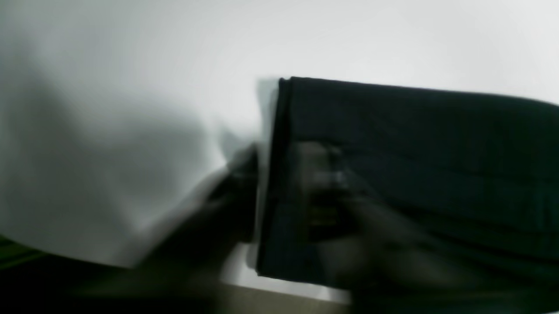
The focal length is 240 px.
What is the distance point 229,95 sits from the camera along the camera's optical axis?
208mm

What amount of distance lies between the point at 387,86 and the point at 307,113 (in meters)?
0.069

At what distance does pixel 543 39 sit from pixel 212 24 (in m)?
0.282

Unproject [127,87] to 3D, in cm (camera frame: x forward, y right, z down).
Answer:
(21.5, -14.3, -6.5)

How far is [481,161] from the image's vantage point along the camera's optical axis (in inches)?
6.83

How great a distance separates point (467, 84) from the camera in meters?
0.192

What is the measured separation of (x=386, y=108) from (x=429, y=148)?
1.71 inches

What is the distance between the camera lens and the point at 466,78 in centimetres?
19.5

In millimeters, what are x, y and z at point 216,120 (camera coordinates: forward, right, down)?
(208, -59, -34)

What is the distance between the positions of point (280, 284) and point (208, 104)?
158mm

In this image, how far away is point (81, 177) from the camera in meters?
0.215

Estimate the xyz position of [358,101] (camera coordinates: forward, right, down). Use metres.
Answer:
(0.183, 0.057, -0.045)

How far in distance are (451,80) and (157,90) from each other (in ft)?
0.831

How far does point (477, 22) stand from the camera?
19.5cm

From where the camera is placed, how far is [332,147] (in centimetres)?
17.9

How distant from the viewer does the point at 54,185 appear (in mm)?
218

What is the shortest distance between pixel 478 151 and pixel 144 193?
273mm

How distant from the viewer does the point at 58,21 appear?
0.225 m
